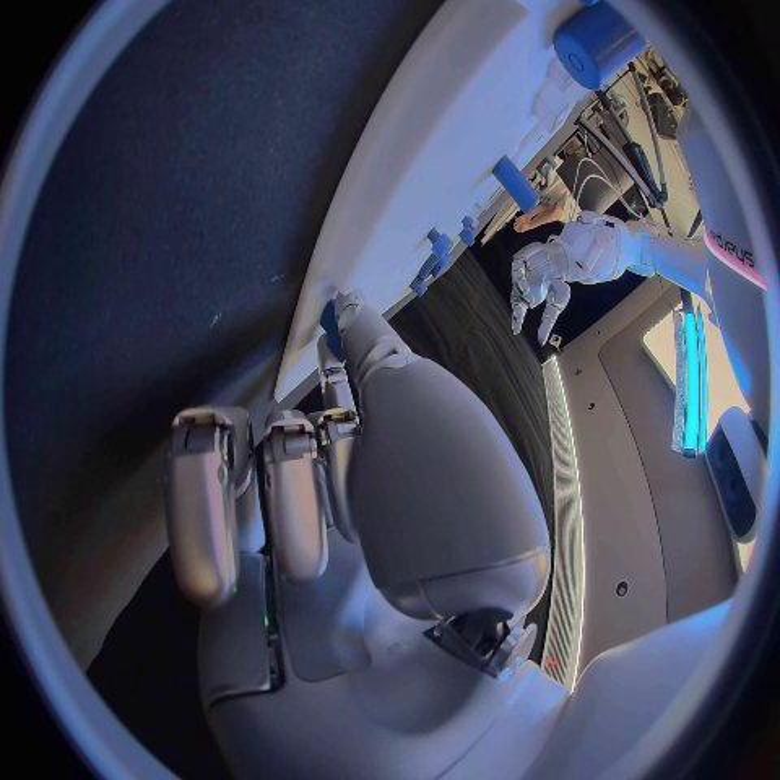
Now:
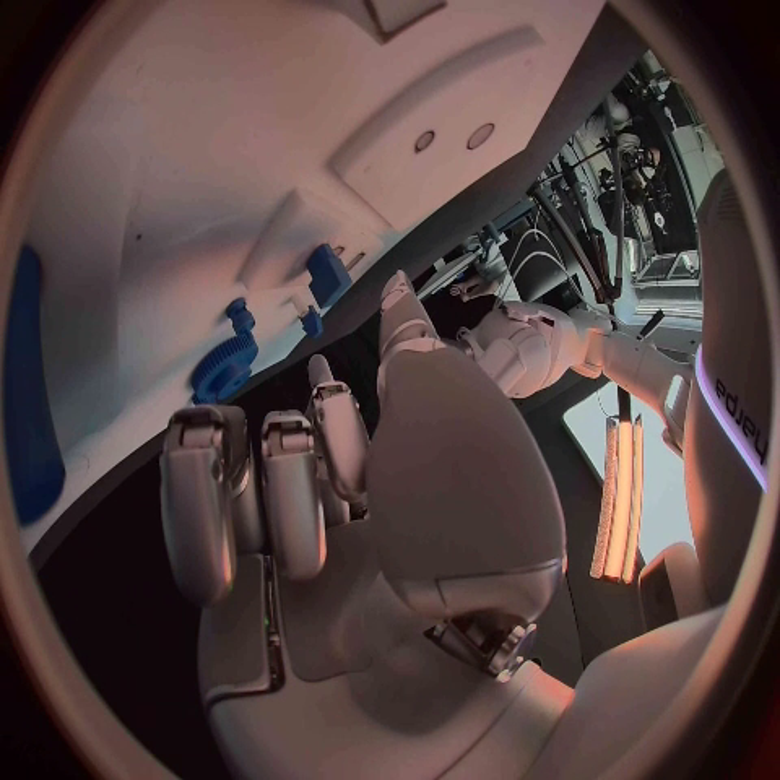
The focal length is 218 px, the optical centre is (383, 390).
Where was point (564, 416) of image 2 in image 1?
[644, 337]
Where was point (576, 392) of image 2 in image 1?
[654, 311]
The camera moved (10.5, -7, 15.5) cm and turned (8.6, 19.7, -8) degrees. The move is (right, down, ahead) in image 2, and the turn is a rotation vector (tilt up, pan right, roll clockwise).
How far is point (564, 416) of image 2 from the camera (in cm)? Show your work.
Match in image 1: (644, 337)
Lens distortion: too large to triangulate
Estimated depth ≈ 189.4 cm
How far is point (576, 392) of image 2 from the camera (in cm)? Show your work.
Match in image 1: (654, 311)
Lens distortion: too large to triangulate
Estimated depth ≈ 202.2 cm
